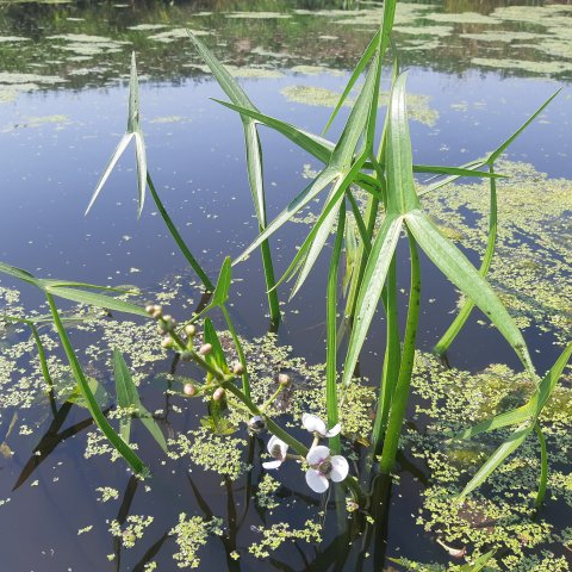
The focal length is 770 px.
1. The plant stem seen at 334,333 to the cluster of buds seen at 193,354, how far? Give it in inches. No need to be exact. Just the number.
8
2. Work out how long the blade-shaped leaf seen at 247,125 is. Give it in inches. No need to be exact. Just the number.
10
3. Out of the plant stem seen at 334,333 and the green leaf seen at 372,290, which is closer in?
green leaf
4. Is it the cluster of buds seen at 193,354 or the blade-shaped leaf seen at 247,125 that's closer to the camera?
cluster of buds
